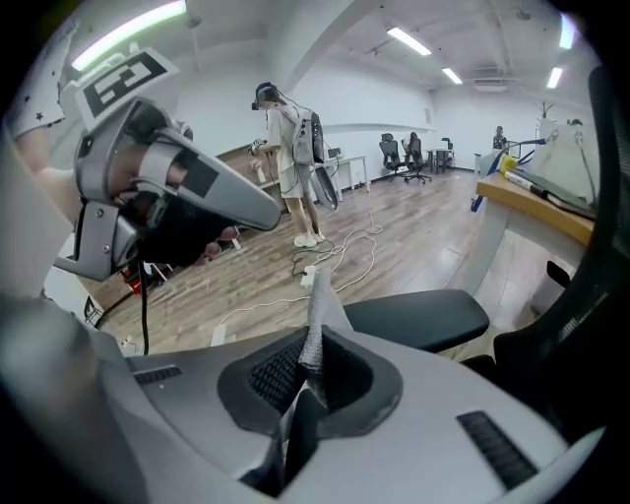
Tell me the distance between the spot at pixel <302, 346> and the grey cloth at <317, 305>. Give it in inches. Just the number.
1.2

Depth to the spot at pixel <391, 279>, please. Give it in inches. Just the number.
38.8

whats closer to the camera the grey cloth at <317, 305> or the spot at pixel <408, 334>
grey cloth at <317, 305>

